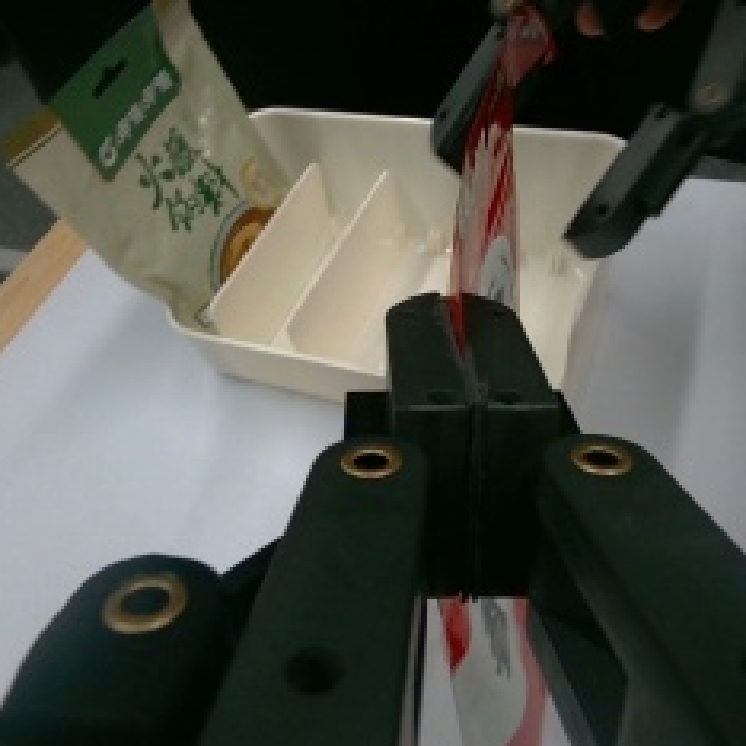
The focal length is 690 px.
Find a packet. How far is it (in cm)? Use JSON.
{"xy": [141, 157], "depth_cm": 34.9}
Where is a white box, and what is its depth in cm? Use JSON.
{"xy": [349, 253], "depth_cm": 38.4}
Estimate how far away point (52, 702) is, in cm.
5.1
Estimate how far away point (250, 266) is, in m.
0.38
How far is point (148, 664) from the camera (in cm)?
5.5
